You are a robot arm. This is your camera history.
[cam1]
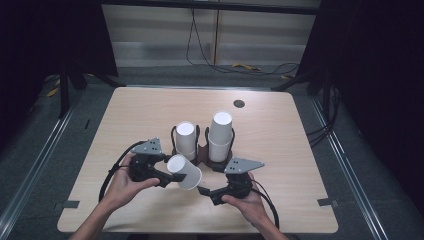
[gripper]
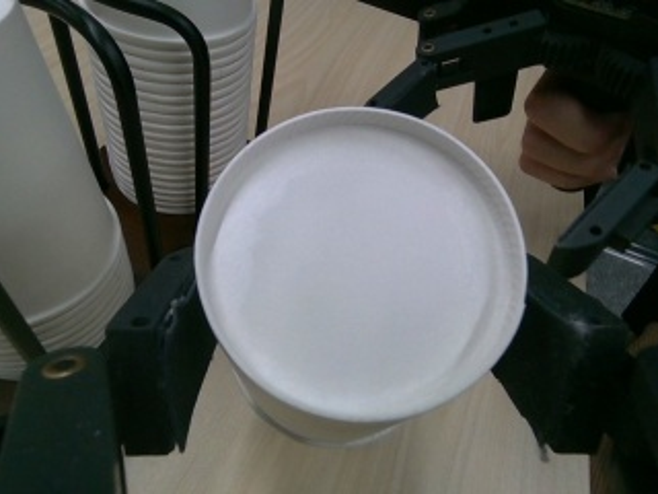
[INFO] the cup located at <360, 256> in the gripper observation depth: 77mm
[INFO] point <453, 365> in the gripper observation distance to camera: 72mm
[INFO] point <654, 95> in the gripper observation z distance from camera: 148mm
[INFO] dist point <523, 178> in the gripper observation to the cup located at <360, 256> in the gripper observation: 311mm
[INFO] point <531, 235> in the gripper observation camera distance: 308mm
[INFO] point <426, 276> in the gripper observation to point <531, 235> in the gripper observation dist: 260mm
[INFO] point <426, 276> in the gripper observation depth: 77mm
